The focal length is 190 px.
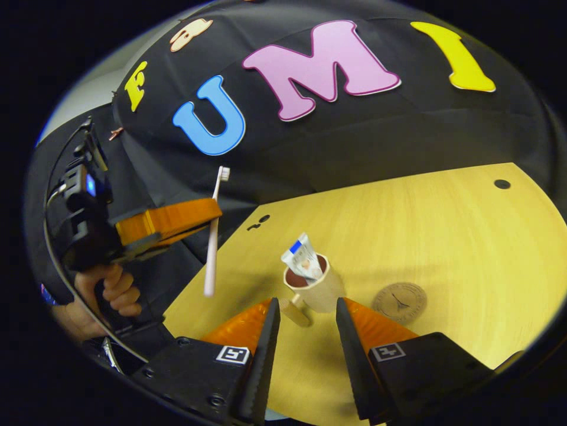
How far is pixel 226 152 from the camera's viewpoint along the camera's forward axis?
0.691m

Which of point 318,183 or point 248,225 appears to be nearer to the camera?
point 318,183

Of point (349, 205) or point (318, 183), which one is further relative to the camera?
point (318, 183)

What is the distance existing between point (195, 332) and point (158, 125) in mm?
898

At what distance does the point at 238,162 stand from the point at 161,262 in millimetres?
823

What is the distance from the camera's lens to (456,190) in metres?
0.324

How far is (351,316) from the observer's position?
0.344 ft

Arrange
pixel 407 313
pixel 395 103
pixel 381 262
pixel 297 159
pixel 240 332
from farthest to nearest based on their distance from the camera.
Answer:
pixel 297 159
pixel 395 103
pixel 381 262
pixel 407 313
pixel 240 332

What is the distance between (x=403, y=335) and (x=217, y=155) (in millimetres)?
804

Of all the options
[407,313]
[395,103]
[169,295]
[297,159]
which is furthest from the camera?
[169,295]

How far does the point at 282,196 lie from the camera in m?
0.786

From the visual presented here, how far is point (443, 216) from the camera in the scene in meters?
0.298

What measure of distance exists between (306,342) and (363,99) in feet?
2.073

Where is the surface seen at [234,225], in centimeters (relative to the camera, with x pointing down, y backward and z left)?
(7.4, -96.2, 25.9)

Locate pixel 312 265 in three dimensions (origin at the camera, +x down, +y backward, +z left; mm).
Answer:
(80, -241, -37)

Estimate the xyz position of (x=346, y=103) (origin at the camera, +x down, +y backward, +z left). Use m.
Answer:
(-0.343, -0.418, -0.163)

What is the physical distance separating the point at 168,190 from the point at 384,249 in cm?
99.1

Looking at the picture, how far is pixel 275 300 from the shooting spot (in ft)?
0.459

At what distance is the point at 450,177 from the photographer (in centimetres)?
37.4

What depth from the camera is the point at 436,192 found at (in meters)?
0.368

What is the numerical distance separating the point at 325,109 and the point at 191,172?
64.0 centimetres

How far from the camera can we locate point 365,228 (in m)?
0.418

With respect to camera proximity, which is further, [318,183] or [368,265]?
[318,183]
